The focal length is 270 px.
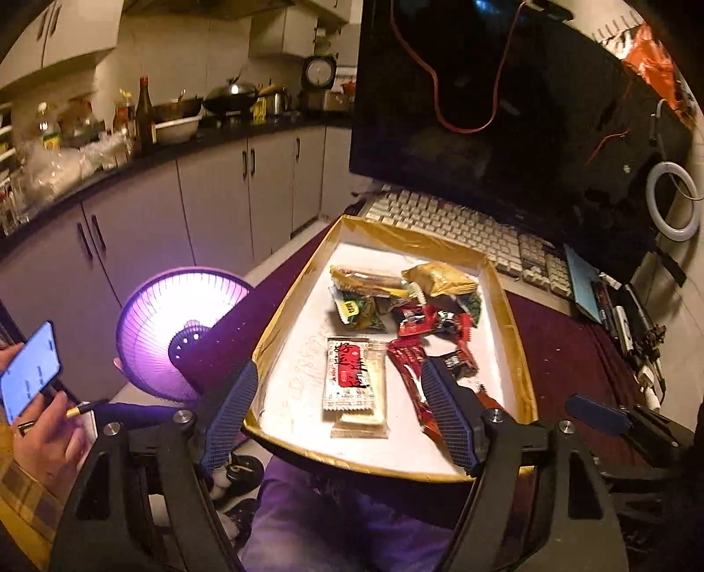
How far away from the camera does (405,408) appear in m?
0.20

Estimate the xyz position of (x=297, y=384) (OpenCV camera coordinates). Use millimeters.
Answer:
(-33, 79, 213)

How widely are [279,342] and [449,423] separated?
17.6 centimetres

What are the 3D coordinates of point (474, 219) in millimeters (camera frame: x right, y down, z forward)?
(249, -126, 441)

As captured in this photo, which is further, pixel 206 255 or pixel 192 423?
pixel 206 255

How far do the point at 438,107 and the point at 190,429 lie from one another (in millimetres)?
521

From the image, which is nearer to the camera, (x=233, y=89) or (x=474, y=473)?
(x=474, y=473)

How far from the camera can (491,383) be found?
0.23 metres

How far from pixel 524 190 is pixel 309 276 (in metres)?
0.43

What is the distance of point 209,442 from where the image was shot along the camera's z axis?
0.213 ft

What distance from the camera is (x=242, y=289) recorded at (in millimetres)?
590

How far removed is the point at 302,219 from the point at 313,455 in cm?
165.3

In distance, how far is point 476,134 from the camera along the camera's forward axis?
0.38 meters

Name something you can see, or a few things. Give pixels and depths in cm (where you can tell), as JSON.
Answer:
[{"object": "gold-rimmed tray", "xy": [519, 352], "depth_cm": 21.7}, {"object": "long red packet", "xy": [412, 379], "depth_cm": 22.1}, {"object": "dark monitor", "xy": [506, 110], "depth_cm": 31.8}, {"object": "glowing purple fan heater", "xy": [176, 326], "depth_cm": 55.4}, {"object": "phone", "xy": [31, 370]}, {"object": "white-and-red packet", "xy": [354, 379], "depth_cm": 20.9}]

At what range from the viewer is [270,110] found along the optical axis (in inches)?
56.13

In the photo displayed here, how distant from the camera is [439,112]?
1.245 ft

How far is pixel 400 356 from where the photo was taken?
23.6cm

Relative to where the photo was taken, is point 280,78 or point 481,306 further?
point 280,78
